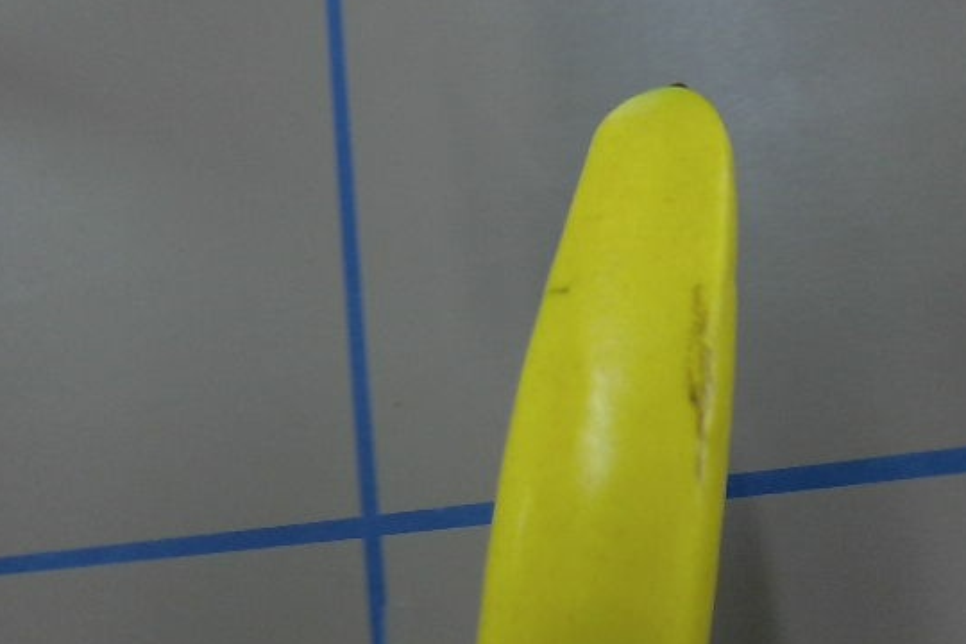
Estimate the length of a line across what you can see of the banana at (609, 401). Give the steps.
Physical size: about 3.8 cm
Edges: (517, 390), (730, 417)
Apparent size = sqrt((730 - 517)^2 + (417 - 390)^2) = 215 px
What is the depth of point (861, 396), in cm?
34.9
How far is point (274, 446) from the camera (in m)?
0.432
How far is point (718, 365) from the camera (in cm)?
14.5
